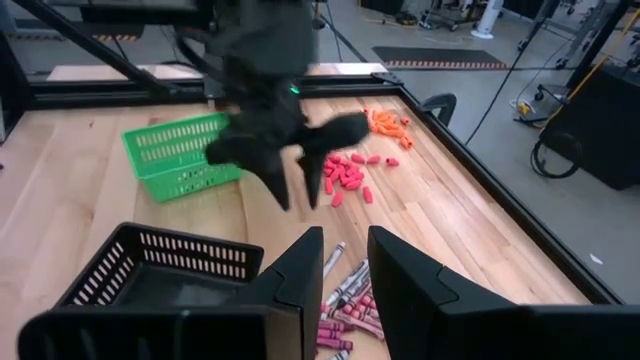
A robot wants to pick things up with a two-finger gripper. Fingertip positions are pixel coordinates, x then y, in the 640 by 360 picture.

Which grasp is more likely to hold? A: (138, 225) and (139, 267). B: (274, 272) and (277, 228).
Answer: A

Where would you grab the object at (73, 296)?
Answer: [[151, 271], [166, 226]]

